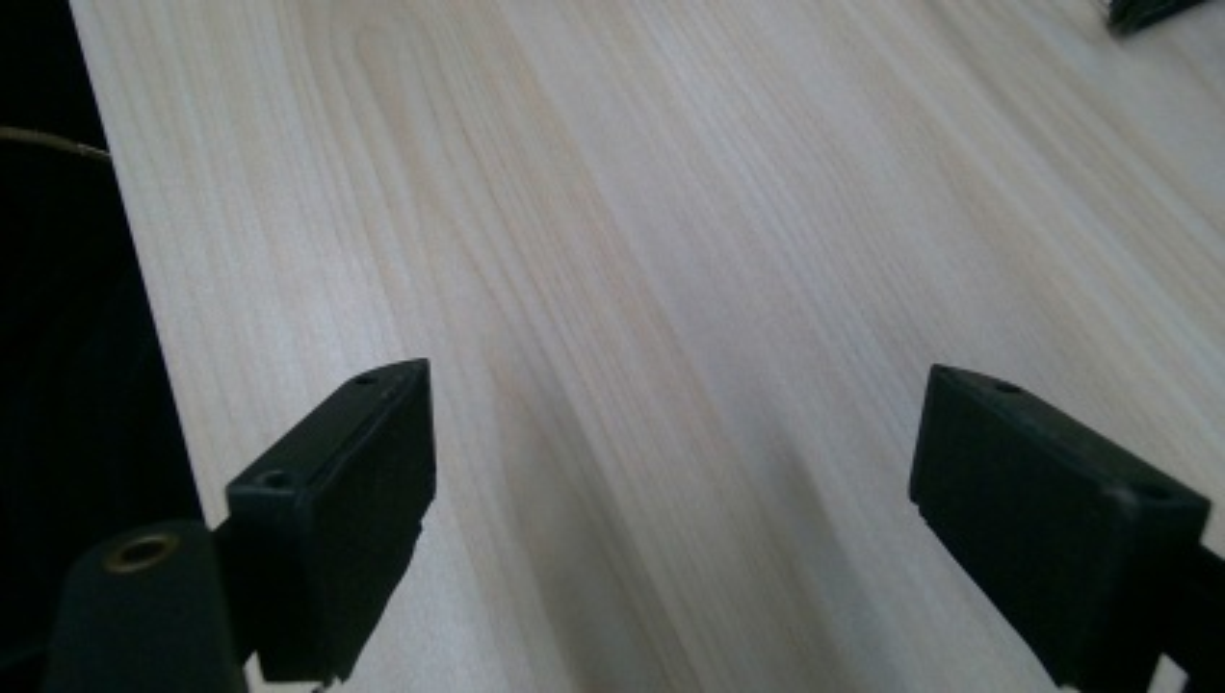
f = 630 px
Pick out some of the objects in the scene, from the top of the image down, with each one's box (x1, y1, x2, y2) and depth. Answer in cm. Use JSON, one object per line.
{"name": "black object", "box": [46, 361, 436, 693], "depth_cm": 7.6}
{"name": "black object", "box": [910, 367, 1225, 690], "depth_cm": 7.7}

